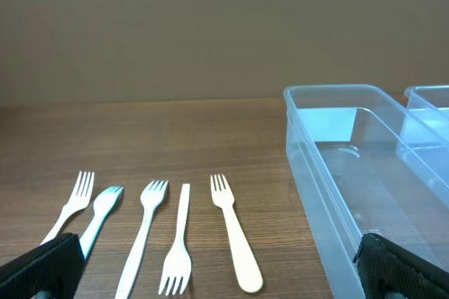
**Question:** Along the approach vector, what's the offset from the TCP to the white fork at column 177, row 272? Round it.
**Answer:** approximately 5 inches

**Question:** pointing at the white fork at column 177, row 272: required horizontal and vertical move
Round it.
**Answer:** 2 inches left; 6 inches down

